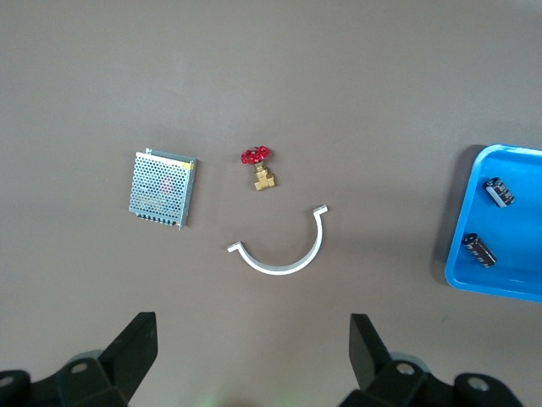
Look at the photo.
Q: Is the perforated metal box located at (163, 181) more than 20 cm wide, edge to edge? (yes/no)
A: No.
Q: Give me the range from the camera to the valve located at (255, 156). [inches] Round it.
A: 22 in from the camera.
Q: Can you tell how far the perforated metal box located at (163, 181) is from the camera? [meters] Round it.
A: 0.58 m.
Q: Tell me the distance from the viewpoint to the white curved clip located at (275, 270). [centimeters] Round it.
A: About 62 cm from the camera.
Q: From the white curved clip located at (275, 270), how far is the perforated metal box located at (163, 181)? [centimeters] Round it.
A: The distance is about 26 cm.
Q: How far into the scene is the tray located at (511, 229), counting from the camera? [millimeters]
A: Estimated at 594 mm.
